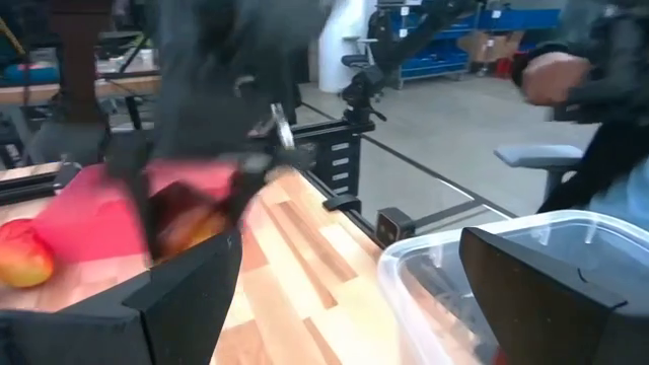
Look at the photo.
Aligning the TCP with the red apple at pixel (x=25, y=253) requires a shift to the left.
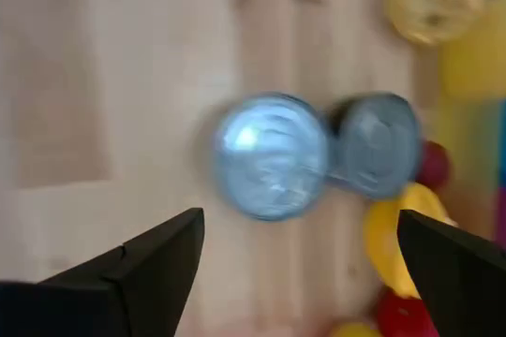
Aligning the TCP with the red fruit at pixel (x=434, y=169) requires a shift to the right.
